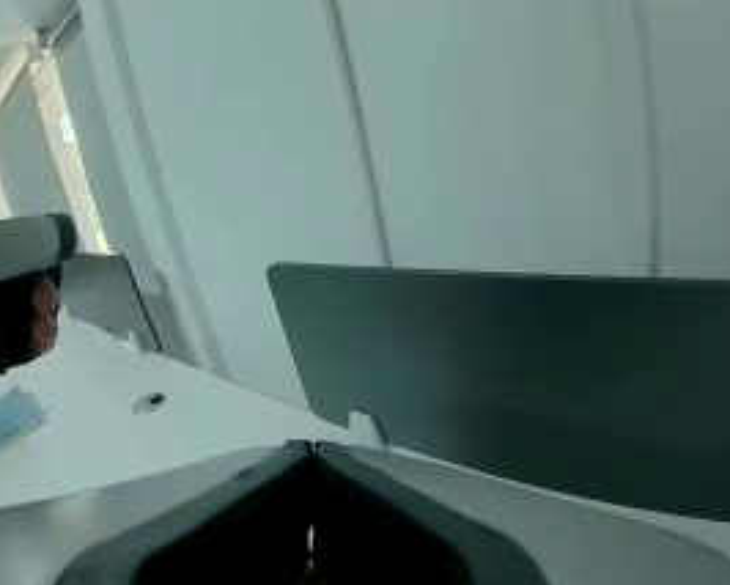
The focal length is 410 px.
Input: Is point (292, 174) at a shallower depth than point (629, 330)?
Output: no
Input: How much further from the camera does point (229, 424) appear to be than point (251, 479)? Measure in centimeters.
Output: 52.2
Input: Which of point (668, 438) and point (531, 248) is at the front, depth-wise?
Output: point (668, 438)
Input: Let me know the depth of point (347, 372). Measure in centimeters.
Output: 48.9
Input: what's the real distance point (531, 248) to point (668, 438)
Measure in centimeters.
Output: 22.6
